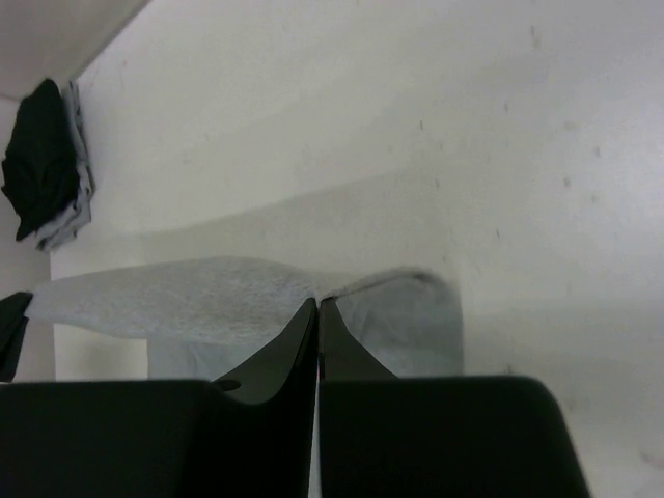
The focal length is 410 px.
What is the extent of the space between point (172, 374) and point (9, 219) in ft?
1.636

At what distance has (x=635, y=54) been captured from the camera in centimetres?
19.3

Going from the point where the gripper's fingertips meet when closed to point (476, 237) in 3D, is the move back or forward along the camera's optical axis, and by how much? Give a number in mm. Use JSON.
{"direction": "forward", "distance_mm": 91}

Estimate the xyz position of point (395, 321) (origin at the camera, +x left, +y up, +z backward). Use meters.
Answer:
(-0.041, -0.045, -0.269)

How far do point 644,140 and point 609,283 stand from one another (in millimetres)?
70

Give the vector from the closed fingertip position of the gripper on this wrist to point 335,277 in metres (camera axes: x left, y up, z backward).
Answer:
(-0.006, 0.001, -0.155)

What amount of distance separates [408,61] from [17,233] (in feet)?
2.170

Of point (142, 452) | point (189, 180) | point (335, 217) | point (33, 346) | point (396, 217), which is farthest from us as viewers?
point (33, 346)

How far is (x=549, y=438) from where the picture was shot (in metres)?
0.031

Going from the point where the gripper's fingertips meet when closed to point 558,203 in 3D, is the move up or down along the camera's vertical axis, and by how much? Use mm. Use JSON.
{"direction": "up", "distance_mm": 45}

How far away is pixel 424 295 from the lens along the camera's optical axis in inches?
10.19

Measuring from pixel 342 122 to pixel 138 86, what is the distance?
1.085 feet

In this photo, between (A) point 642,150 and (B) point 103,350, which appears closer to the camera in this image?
(A) point 642,150

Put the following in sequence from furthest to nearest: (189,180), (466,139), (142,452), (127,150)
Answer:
1. (127,150)
2. (189,180)
3. (466,139)
4. (142,452)

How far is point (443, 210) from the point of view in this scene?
25.3cm

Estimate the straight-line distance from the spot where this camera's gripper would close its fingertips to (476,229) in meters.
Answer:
0.131

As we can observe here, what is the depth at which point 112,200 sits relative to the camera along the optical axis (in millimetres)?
536

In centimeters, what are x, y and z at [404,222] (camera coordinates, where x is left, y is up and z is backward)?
(-4.6, 2.0, -26.9)

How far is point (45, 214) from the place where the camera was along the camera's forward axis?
1.973 feet

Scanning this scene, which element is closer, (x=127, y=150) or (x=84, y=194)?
(x=127, y=150)

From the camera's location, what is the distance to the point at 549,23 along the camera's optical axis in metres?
0.216

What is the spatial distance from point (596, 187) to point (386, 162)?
125 millimetres

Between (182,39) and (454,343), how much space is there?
0.417m

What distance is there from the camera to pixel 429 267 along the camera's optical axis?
259 millimetres

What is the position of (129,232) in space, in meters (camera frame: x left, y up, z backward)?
(0.256, 0.025, -0.507)

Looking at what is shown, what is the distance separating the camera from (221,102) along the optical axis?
39.2 cm

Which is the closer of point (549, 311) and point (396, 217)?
point (549, 311)
